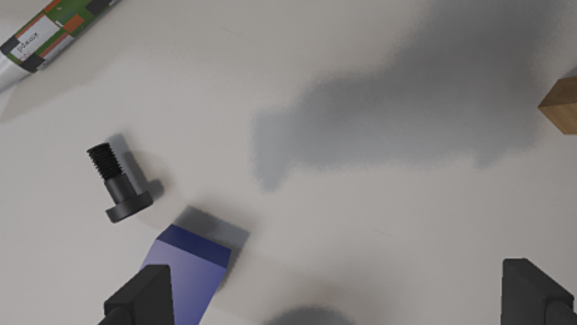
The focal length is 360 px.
Q: Would the block seen at 190,271 remain out ahead of the end effector after it moves 10 cm forward? Write 1 for yes and 0 for no.
A: 0
Q: Where's the block seen at 190,271 relative to the claw, left or right? Tell me briefly.
A: From what I can see, left.
Q: Test item: indicate whether the bolt is located left or right of the gripper. Tell me briefly.
A: Left, as far as I can tell.
Q: Gripper pointing at the spot at 378,240 with under 2 cm of offset from its axis? Write 1 for yes and 0 for no.
A: 0
Q: left or right to line up w/ the marker? Tell me briefly.
A: It's left for the marker.
